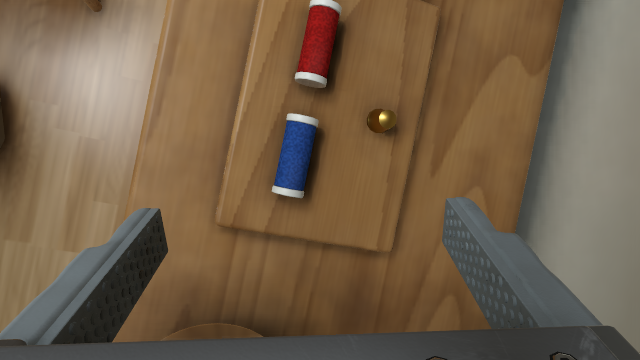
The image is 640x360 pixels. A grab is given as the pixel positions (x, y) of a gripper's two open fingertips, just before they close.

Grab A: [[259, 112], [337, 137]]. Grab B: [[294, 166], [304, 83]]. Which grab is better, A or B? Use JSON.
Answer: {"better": "A", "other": "finger_hits_object"}

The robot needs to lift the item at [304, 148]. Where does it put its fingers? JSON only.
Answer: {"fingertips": [[262, 149], [320, 161]]}

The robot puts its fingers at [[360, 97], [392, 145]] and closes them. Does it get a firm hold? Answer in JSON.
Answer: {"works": true}

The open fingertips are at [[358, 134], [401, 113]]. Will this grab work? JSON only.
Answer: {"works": true}

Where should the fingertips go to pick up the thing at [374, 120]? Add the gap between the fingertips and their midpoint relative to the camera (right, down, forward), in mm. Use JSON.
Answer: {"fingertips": [[374, 95], [382, 145]], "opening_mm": 38, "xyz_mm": [44, -45, 307]}

